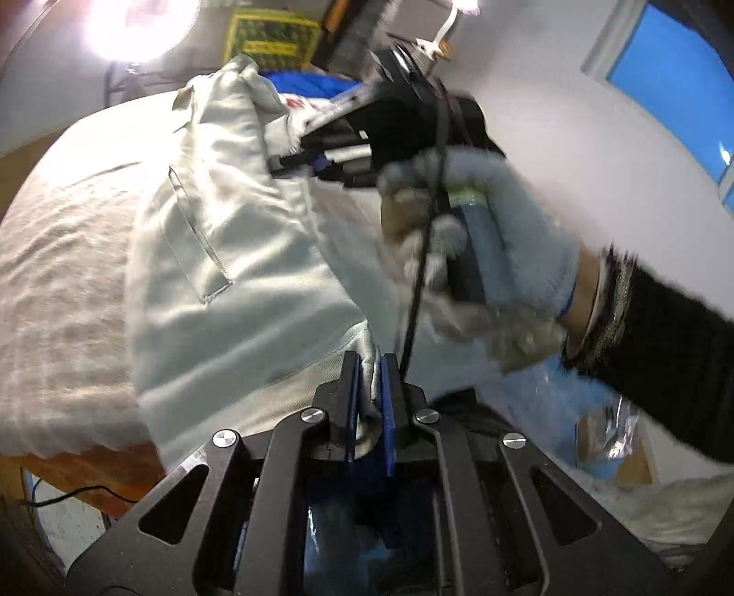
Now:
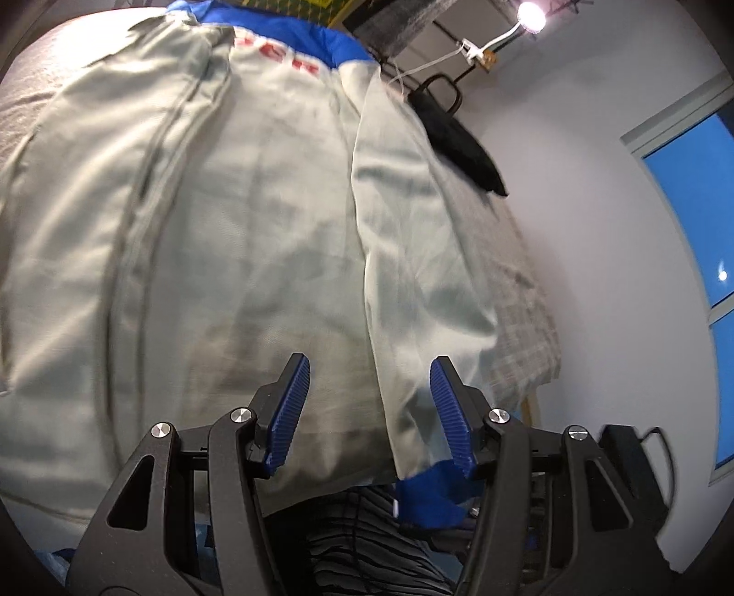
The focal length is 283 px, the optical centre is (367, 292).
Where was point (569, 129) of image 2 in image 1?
[537, 81]
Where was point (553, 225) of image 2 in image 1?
[558, 170]
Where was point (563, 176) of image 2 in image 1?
[549, 125]
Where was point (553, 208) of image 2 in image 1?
[552, 156]
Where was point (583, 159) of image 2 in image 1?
[559, 102]
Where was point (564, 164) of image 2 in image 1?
[546, 113]
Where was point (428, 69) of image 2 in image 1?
hidden
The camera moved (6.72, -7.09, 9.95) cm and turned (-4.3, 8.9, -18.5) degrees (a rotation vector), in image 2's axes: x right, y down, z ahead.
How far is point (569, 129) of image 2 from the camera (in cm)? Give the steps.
In image 1: (537, 81)
Lens distortion: too large to triangulate
Depth: about 93.2 cm
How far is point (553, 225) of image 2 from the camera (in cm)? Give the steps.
In image 1: (558, 170)
Lens distortion: too large to triangulate
Depth: about 104.2 cm
